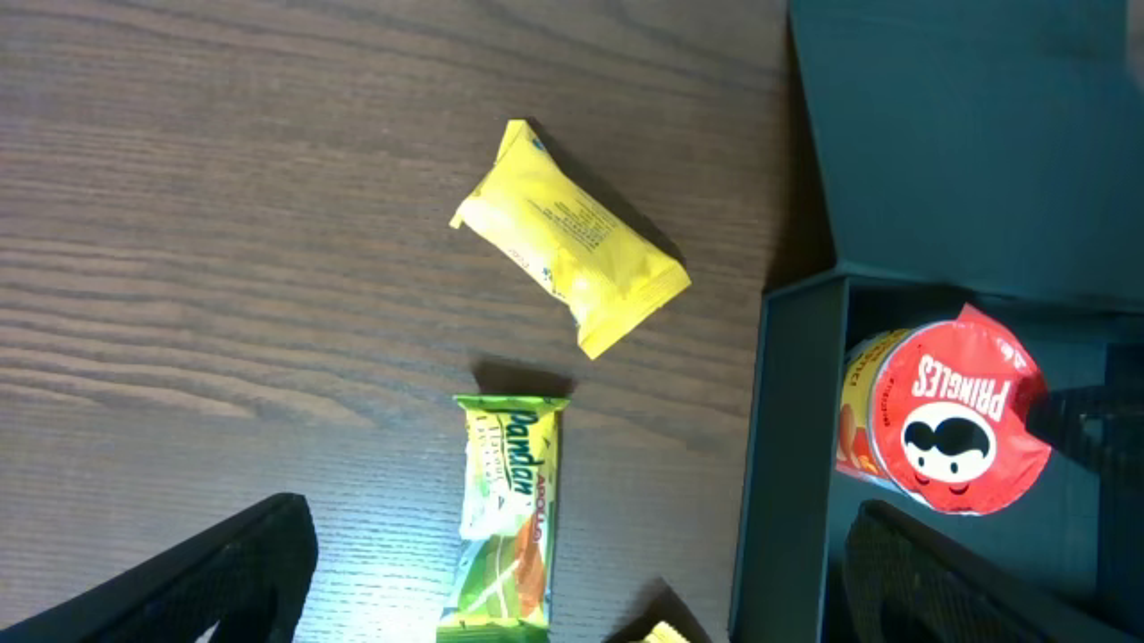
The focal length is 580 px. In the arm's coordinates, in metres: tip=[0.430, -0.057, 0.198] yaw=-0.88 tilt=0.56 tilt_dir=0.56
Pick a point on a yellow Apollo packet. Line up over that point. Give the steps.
Yellow Apollo packet: pixel (597, 267)
Going straight down, the gripper lands at: (543, 431)
Offset right in the picture ≈ 0.025 m
Offset up in the picture ≈ 0.078 m
Picture right, in the arm's axes = (cos(yaw), sin(yaw)) = (cos(-0.88), sin(-0.88)) = (0.637, -0.771)
Picture up, in the arm's axes = (-sin(yaw), cos(yaw)) = (0.771, 0.637)
Move = offset right · picture right + offset up · picture up = 0.025 · (0.637, -0.771) + 0.078 · (0.771, 0.637) = (0.076, 0.030) m
Goal = tip + move = (0.430, -0.057) + (0.076, 0.030) = (0.506, -0.027) m
Distance to move = √(0.076² + 0.030²) = 0.082 m
Lined up already (within 0.02 m)? 0.082 ≥ 0.02, so no
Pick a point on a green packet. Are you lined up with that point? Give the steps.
Green packet: pixel (497, 606)
Going straight down, the gripper lands at: (543, 431)
Offset right in the picture ≈ -0.020 m
Offset up in the picture ≈ -0.081 m
Picture right, in the arm's axes = (cos(yaw), sin(yaw)) = (cos(-0.88), sin(-0.88)) = (0.637, -0.771)
Picture up, in the arm's axes = (-sin(yaw), cos(yaw)) = (0.771, 0.637)
Move = offset right · picture right + offset up · picture up = -0.020 · (0.637, -0.771) + (-0.081) · (0.771, 0.637) = (-0.075, -0.036) m
Goal = tip + move = (0.430, -0.057) + (-0.075, -0.036) = (0.355, -0.093) m
Distance to move = √((-0.075)² + (-0.036)²) = 0.083 m
Lined up (within 0.02 m)? 0.083 ≥ 0.02, so no
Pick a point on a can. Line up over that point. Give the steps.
Can: pixel (942, 383)
Going straight down, the gripper lands at: (543, 431)
Offset right in the picture ≈ 0.145 m
Offset up in the picture ≈ 0.024 m
Picture right, in the arm's axes = (cos(yaw), sin(yaw)) = (cos(-0.88), sin(-0.88)) = (0.637, -0.771)
Picture up, in the arm's axes = (-sin(yaw), cos(yaw)) = (0.771, 0.637)
Move = offset right · picture right + offset up · picture up = 0.145 · (0.637, -0.771) + 0.024 · (0.771, 0.637) = (0.111, -0.097) m
Goal = tip + move = (0.430, -0.057) + (0.111, -0.097) = (0.541, -0.154) m
Distance to move = √(0.111² + (-0.097)²) = 0.147 m
Lined up already (within 0.02 m)? 0.147 ≥ 0.02, so no
